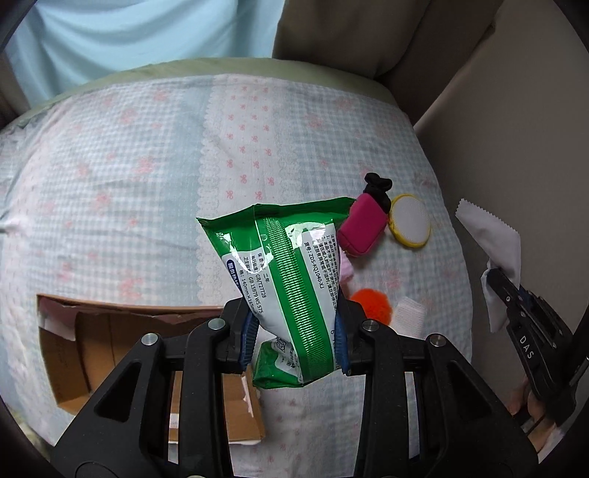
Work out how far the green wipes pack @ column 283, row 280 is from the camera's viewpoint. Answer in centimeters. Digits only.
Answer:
9.1
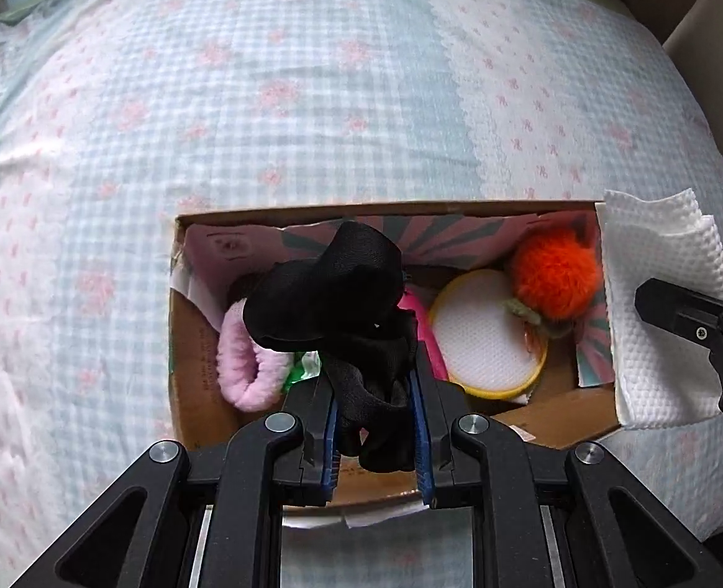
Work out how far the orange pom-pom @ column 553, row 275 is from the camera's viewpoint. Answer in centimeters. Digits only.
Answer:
25.6
